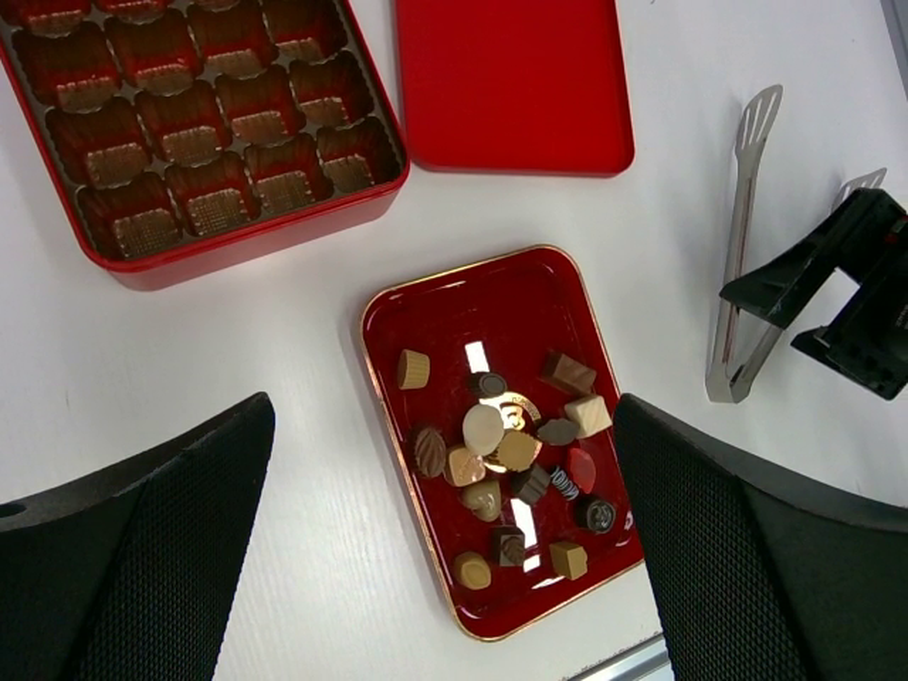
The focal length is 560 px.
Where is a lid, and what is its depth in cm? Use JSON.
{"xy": [511, 85], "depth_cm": 41.5}
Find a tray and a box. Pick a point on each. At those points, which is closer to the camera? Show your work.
Tray: at (468, 305), depth ~ 38.9 cm
Box: at (199, 128), depth ~ 33.6 cm
Comparison: 33.6 < 38.9
Answer: box
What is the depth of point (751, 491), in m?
0.085
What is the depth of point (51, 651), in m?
0.069
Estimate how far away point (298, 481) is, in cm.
34.6
